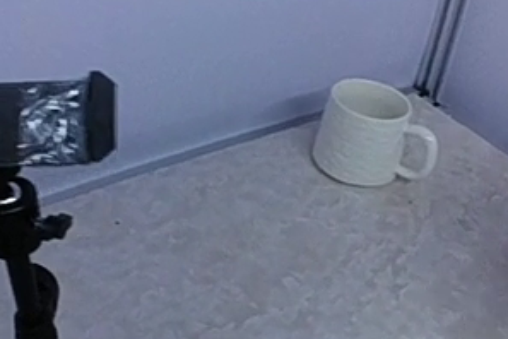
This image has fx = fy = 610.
Prompt: Which side of the image, right or left, is farther from the white mug?
Response: left

Prompt: Which side of the frame should the arm head for if it wants to touch the white mug: right or left?
Response: right

